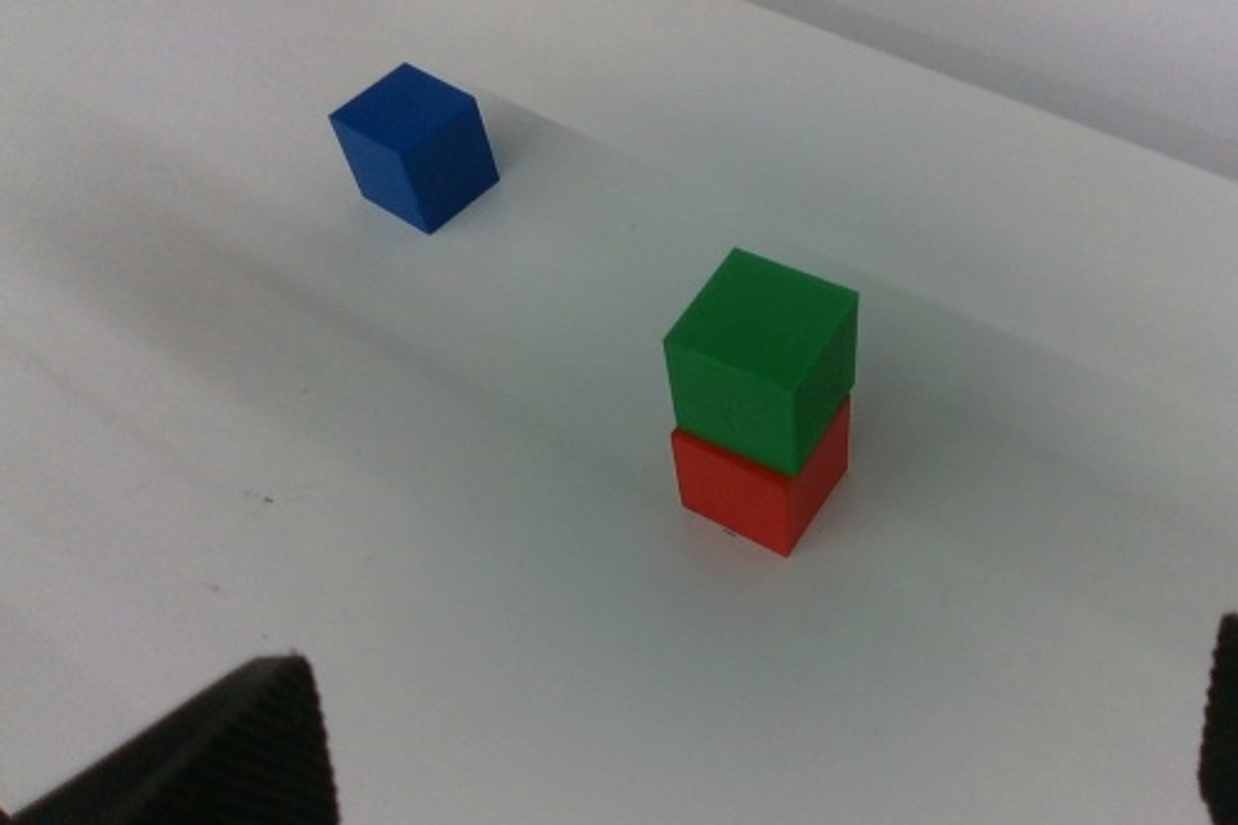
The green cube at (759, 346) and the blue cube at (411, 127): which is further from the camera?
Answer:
the blue cube
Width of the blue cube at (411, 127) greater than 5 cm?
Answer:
yes
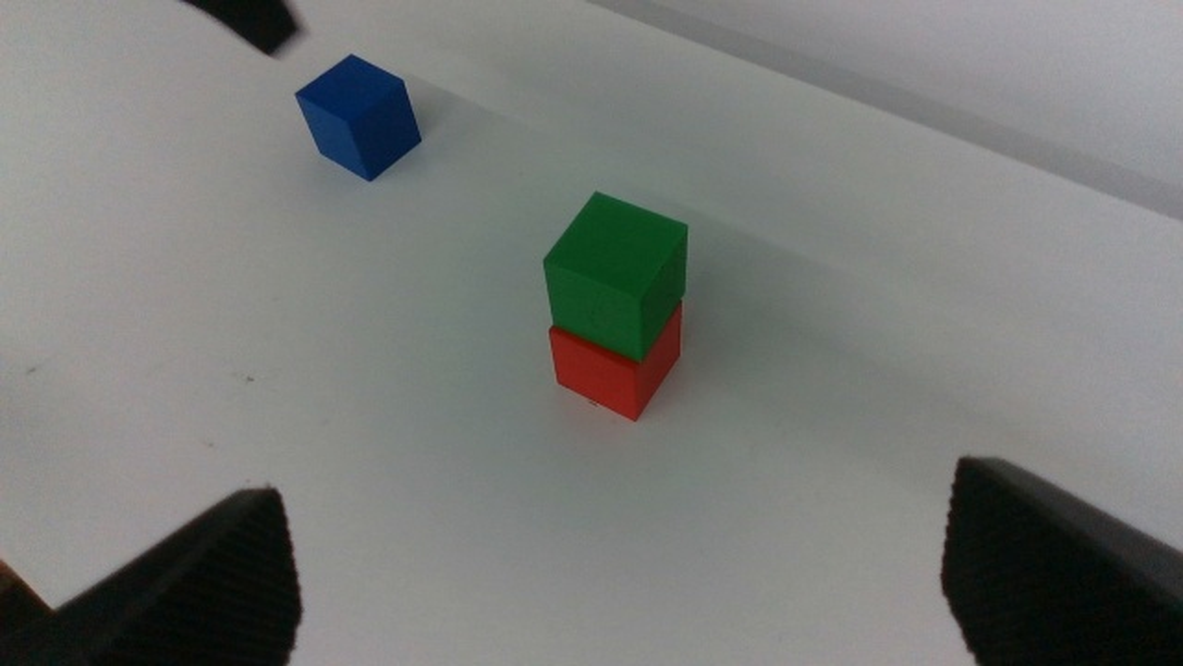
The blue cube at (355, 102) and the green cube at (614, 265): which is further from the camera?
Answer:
the blue cube
